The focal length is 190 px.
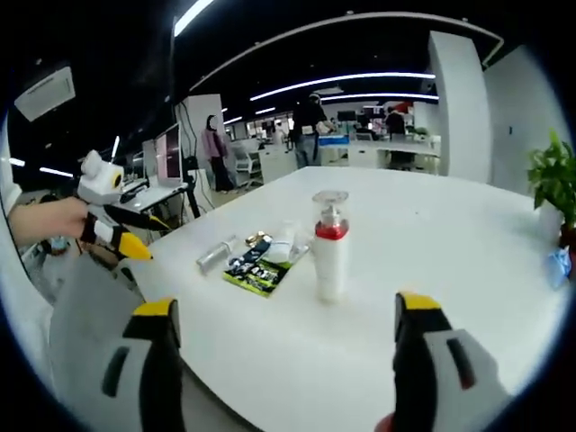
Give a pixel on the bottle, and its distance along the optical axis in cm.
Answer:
(330, 245), 22.1 cm

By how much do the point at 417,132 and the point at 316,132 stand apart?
135.06 inches

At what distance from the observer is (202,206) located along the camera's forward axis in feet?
6.999

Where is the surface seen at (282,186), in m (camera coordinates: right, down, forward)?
(-0.019, -0.134, 0.886)

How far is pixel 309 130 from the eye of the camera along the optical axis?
2250 millimetres

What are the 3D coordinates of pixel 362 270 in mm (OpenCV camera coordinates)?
(139, 101, 316)

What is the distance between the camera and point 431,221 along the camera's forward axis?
41.0cm

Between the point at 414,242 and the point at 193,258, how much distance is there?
0.529 m

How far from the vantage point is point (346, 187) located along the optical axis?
750 millimetres

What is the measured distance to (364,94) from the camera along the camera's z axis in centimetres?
448.5

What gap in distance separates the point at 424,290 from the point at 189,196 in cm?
90.7

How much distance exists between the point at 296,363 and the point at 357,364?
0.248 ft

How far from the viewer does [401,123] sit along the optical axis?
3.065 m

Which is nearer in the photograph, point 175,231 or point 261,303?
point 261,303

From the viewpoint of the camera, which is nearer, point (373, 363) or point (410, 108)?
point (373, 363)

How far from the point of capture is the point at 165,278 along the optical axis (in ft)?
1.167

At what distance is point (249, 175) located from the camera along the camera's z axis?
3.520 metres
